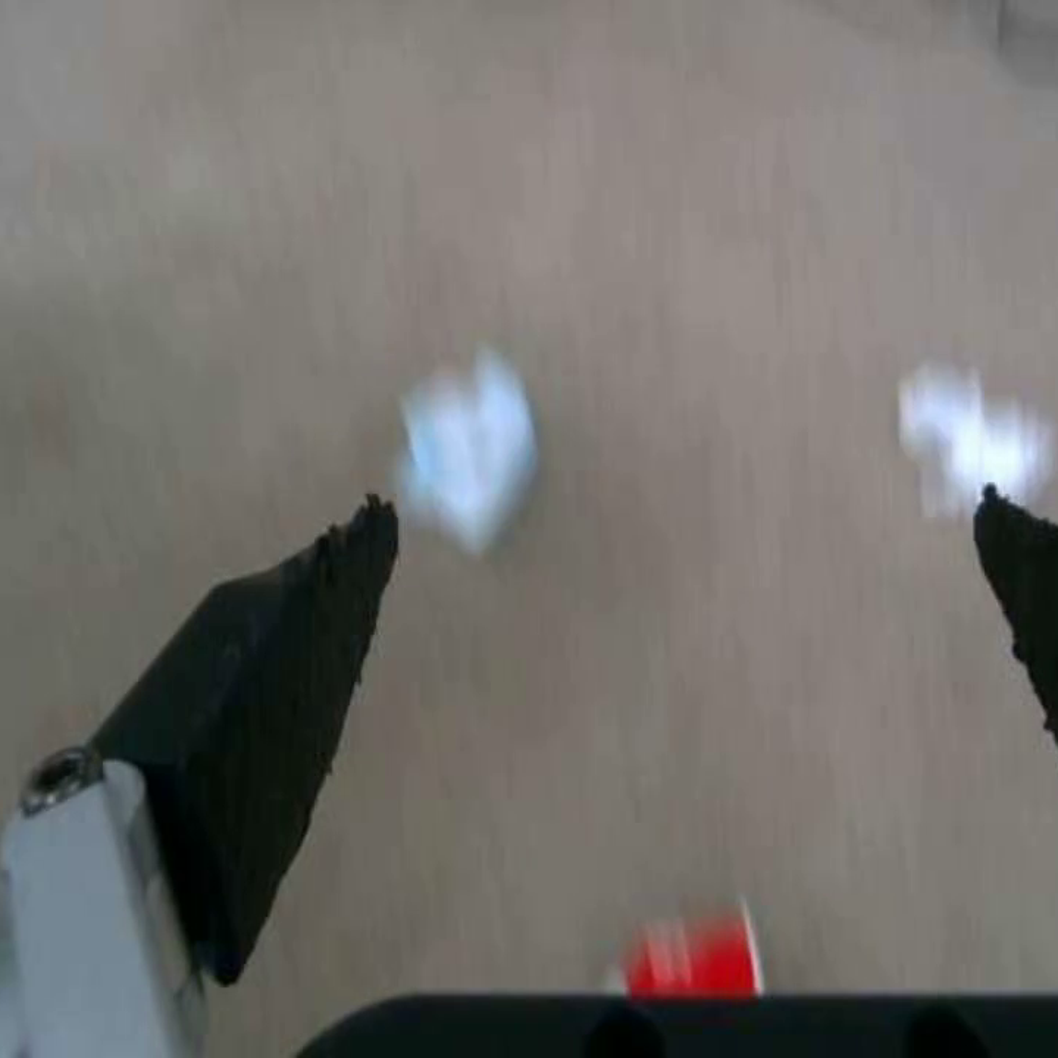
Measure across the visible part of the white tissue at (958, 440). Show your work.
True size ~ 14.2 cm
Edge pixels: (901, 440), (1054, 440)
Size in pixels = 1054 - 901 = 153 px
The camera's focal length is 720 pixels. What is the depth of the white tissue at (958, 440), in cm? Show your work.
Distance = focal length * true size / size in pixels = 720 * 14.2 / 153 = 66.8 cm
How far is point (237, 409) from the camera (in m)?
0.628
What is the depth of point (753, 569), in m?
0.546
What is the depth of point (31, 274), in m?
0.732
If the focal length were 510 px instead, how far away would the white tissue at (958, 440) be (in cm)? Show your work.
Distance = focal length * true size / size in pixels = 510 * 14.2 / 153 = 47.3 cm
